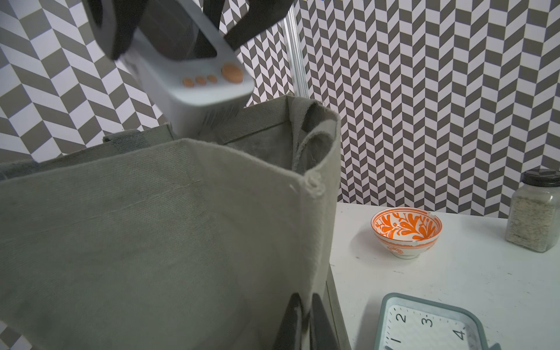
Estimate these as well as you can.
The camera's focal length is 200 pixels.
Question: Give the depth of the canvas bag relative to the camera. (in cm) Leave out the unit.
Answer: 13.1

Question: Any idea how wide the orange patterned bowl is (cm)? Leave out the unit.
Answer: 10.3

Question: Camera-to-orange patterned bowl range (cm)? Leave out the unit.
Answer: 38.7

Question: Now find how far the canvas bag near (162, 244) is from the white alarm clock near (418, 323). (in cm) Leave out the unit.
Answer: 28.3

